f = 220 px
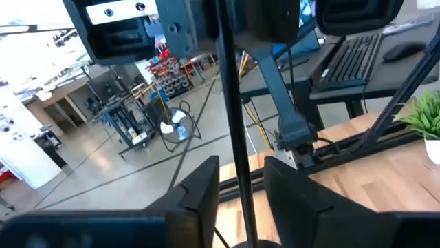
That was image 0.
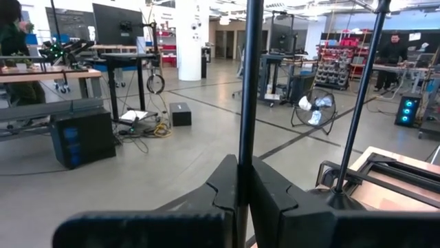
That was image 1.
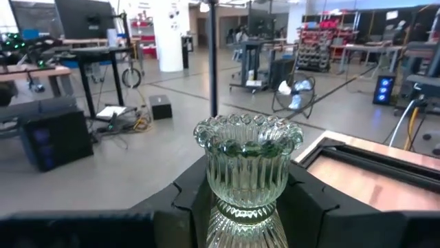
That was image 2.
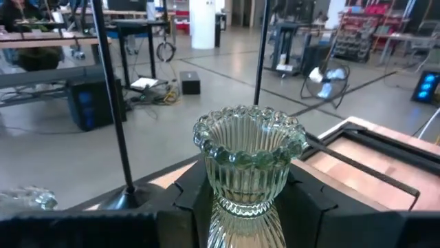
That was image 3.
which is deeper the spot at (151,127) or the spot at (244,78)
spot at (244,78)
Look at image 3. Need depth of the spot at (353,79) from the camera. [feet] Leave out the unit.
13.8
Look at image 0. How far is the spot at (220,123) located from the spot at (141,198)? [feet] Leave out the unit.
5.1
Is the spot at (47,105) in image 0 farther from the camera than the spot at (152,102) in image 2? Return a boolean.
True
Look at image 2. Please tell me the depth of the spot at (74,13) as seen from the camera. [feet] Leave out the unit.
7.7
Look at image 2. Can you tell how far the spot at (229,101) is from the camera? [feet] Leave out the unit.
12.7
